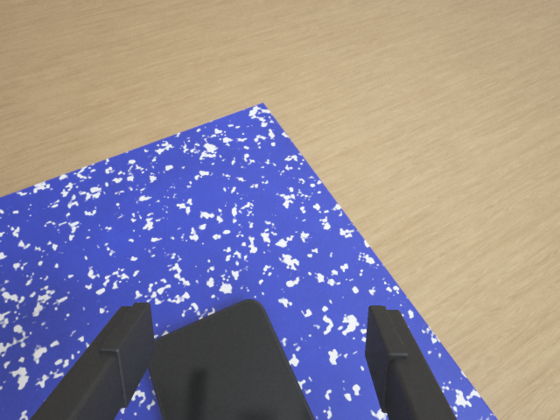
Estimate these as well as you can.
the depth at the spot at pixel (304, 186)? Maybe 28 cm.
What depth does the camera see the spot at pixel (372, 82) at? The camera is 169 cm from the spot at pixel (372, 82).
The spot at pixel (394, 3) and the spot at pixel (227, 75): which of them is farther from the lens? Farther: the spot at pixel (394, 3)
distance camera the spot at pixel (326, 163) 144 cm, roughly.
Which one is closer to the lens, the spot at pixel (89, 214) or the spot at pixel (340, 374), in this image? The spot at pixel (340, 374) is the nearer one.
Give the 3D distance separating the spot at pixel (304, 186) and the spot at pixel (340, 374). approx 13 cm
